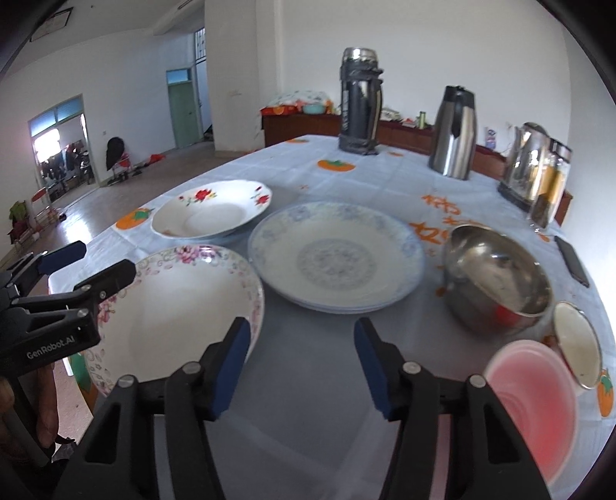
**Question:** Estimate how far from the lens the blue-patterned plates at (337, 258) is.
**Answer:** 9.7in

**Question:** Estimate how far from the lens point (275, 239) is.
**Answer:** 10.1in

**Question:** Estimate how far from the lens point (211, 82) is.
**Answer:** 114.2in

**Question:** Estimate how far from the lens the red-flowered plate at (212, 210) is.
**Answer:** 13.5in

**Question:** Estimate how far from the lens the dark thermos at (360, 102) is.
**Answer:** 20.3in

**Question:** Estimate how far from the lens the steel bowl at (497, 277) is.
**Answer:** 6.9in

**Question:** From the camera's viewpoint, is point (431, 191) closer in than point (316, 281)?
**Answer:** No

